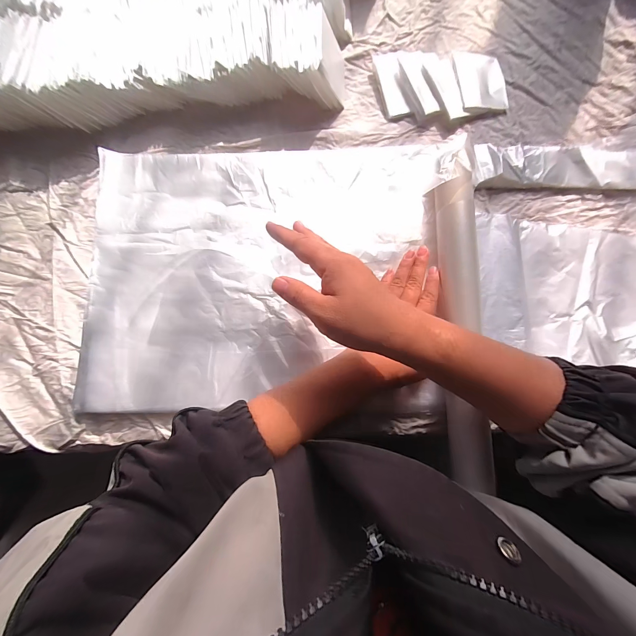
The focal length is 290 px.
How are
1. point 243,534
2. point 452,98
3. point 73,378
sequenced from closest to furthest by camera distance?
point 243,534, point 73,378, point 452,98

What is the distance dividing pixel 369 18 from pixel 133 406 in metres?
0.582

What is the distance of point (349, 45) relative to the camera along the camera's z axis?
0.399 metres

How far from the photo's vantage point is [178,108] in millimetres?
384

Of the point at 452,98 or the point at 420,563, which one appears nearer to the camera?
the point at 420,563

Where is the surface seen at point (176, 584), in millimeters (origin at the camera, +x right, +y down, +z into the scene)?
(-70, 132, 145)

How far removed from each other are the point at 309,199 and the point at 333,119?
12.1 cm

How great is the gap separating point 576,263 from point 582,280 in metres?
0.021

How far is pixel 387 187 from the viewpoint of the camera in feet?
1.172

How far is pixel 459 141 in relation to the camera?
331mm

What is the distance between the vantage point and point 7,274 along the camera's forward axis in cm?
35.3

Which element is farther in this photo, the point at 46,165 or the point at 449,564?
the point at 46,165

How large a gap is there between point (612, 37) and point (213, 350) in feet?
2.164

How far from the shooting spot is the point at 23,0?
1.084 feet

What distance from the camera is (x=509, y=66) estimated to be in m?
0.390

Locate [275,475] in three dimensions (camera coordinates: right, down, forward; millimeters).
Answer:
(-31, 115, 215)

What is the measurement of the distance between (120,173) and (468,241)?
41.5cm

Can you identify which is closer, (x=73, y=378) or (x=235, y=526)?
(x=235, y=526)

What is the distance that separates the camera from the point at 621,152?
35.7 centimetres

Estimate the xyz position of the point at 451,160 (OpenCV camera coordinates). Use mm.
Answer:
(143, -169, 316)

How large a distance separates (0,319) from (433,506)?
0.479 m

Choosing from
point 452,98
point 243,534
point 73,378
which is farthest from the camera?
point 452,98

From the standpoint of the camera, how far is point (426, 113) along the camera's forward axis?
369mm
